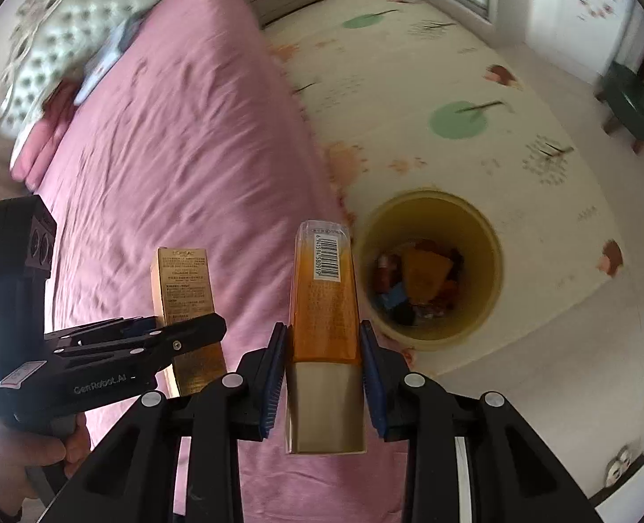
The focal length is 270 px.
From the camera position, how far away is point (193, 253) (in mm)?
181

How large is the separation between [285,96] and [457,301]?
624 millimetres

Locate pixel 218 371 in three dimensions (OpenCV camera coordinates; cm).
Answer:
(-6.8, 7.2, 16.0)

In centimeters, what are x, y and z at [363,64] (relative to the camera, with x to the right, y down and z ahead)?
(16.5, -78.5, 87.1)

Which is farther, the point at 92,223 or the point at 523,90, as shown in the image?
the point at 523,90

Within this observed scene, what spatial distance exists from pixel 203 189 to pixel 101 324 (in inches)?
8.73

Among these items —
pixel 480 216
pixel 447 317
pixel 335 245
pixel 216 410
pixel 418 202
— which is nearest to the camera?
pixel 216 410

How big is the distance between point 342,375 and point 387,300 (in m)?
0.591

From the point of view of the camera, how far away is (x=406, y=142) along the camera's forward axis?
0.774 meters

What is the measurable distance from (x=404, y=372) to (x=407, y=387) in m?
0.016

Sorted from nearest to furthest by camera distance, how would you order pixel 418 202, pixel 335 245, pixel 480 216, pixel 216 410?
pixel 216 410, pixel 335 245, pixel 480 216, pixel 418 202

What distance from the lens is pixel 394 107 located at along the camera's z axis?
2.638ft

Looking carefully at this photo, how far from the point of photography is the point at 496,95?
0.683m

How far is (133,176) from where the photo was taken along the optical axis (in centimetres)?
39.3

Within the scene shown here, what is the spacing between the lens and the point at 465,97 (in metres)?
0.723

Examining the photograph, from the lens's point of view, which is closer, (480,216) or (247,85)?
(247,85)

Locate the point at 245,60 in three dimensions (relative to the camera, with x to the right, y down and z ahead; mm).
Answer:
(-142, -376, 392)

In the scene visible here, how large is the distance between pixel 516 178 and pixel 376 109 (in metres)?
0.518

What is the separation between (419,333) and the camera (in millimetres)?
531

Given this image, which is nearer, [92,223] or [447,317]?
[92,223]

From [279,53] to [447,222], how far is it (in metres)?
1.139

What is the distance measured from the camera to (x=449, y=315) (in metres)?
0.610

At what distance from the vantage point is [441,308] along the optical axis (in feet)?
2.072
